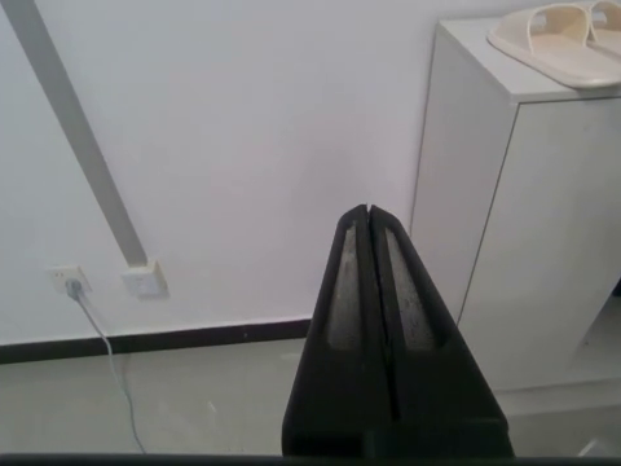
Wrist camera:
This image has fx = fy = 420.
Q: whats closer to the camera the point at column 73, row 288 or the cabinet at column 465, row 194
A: the cabinet at column 465, row 194
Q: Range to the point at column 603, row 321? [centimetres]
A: roughly 81.9 centimetres
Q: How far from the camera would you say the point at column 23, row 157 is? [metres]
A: roughly 0.624 metres
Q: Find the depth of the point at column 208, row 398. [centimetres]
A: roughly 84.9 centimetres
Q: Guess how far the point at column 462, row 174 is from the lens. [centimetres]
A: roughly 50.3 centimetres
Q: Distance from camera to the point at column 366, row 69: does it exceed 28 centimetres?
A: yes
